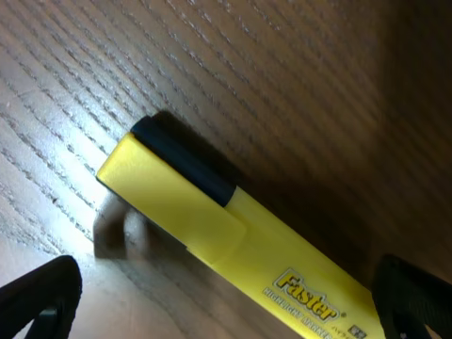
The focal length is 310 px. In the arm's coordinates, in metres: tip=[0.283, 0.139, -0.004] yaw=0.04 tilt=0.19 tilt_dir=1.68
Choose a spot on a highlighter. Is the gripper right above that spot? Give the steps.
Highlighter: pixel (236, 236)
Where the gripper would land: (223, 280)
Gap right in the image ~ 0.004 m
Gap up in the image ~ 0.017 m
Image right, in the arm's axes = (cos(yaw), sin(yaw)) = (cos(0.04), sin(0.04)) = (0.999, 0.040)
Image up, in the arm's axes = (-sin(yaw), cos(yaw)) = (-0.040, 0.999)
Move = gap right * image right + gap up * image up = 0.004 * (0.999, 0.040) + 0.017 * (-0.040, 0.999) = (0.003, 0.017) m
Target = tip + move = (0.283, 0.139) + (0.003, 0.017) = (0.286, 0.156) m
Length of the move = sqrt(0.003**2 + 0.017**2) = 0.017 m
Lined up (within 0.02 m)? 0.017 < 0.02, so yes
